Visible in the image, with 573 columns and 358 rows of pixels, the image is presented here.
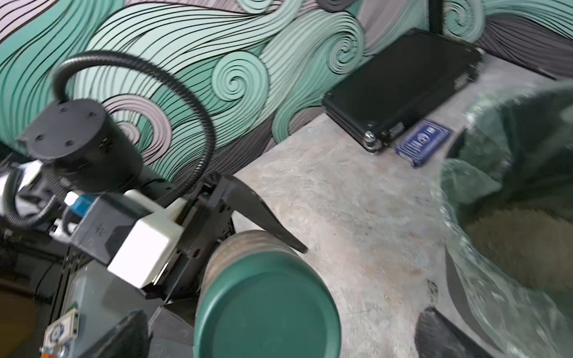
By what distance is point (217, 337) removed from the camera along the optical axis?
0.452ft

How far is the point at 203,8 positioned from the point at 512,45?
0.663 metres

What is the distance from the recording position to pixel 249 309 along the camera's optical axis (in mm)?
140

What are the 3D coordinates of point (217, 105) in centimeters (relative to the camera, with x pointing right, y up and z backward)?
(-17.6, 17.4, -66.4)

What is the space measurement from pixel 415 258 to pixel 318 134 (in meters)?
0.365

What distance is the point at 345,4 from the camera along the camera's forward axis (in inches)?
24.85

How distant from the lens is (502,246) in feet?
1.284

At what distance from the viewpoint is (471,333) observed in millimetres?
388

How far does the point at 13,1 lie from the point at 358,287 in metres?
0.740

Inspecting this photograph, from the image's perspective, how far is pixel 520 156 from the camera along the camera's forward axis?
0.309 m

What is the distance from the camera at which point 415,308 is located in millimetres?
429

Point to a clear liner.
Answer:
[487, 190]

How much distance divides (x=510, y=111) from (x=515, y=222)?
0.631 ft

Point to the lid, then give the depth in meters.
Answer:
(267, 332), 0.144 meters

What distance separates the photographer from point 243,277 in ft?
0.452

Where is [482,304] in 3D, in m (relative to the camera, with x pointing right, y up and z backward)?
(0.163, -0.097, -0.234)

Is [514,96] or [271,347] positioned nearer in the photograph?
[271,347]

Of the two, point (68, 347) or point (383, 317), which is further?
point (68, 347)

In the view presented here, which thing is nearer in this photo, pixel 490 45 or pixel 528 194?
pixel 528 194
